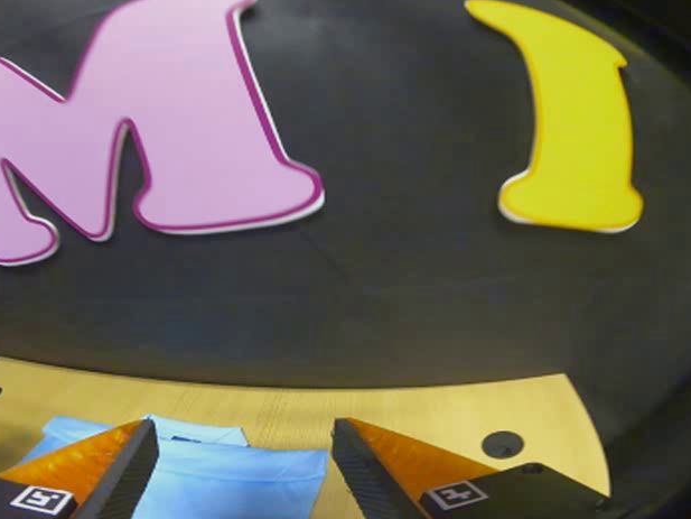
Operator: What distance separates pixel (370, 196) from the camera? Tell me briefly.
Robot: Looks like 266 mm.
Operator: For this image, determine the depth of pixel (30, 247). Tell me briefly.
Robot: Roughly 243 mm from the viewpoint.
Operator: If you measured straight from pixel (370, 196) to pixel (30, 247) with a ruler, what would you get? Answer in a sentence.
Robot: It's about 349 mm.
Operator: depth of pixel (95, 411)
Tell me briefly.
Robot: 346 mm, roughly.
Operator: Length of the straight line joining pixel (10, 431) and pixel (103, 337)? Tell me briefly.
Robot: Roughly 269 mm in a straight line.
